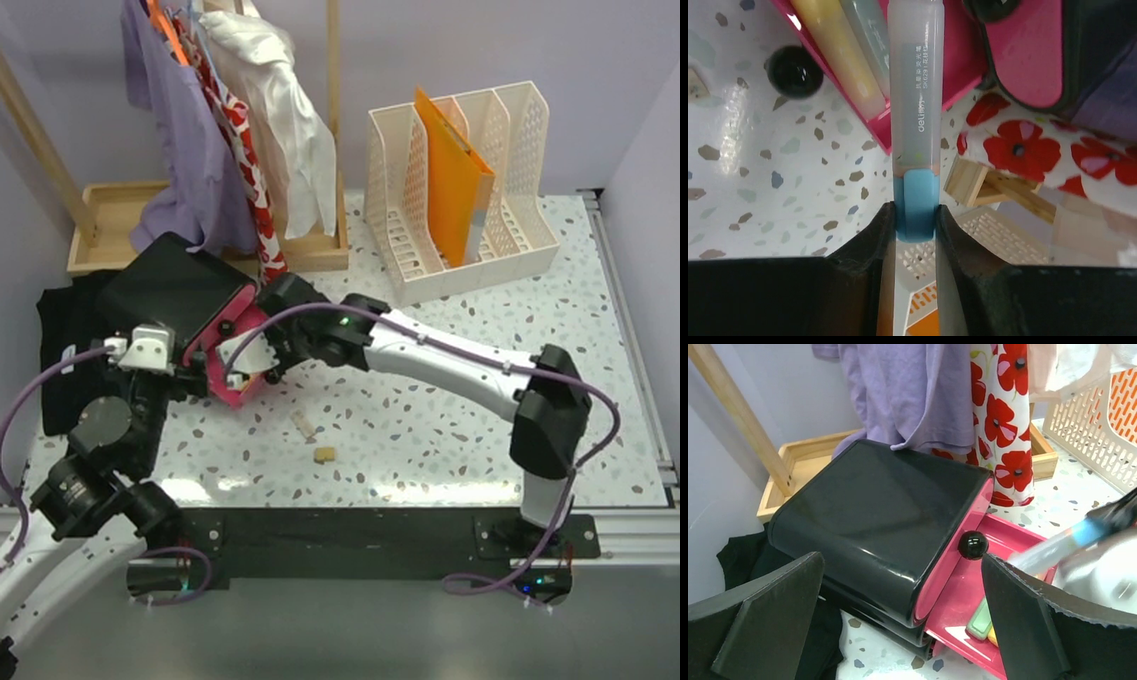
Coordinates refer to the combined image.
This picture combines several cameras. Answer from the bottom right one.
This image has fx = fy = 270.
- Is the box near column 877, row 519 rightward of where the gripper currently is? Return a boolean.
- False
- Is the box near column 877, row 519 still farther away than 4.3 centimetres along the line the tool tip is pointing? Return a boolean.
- True
